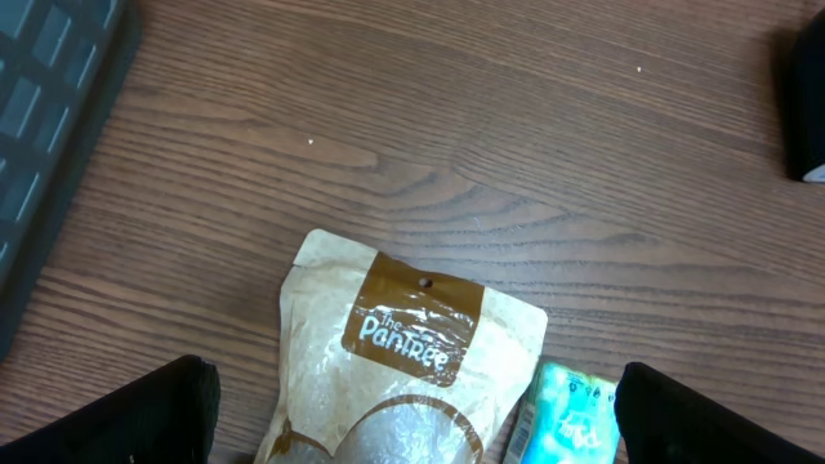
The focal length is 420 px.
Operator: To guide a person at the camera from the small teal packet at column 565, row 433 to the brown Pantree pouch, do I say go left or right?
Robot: left
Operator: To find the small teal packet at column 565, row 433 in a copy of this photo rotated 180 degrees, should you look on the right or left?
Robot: left
